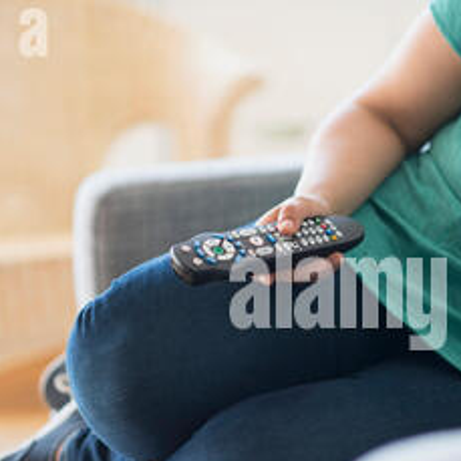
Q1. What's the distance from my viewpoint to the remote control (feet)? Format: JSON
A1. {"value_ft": 4.9}

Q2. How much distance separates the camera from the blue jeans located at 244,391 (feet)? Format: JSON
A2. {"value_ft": 5.0}

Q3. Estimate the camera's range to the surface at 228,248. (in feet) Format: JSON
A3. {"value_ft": 4.9}

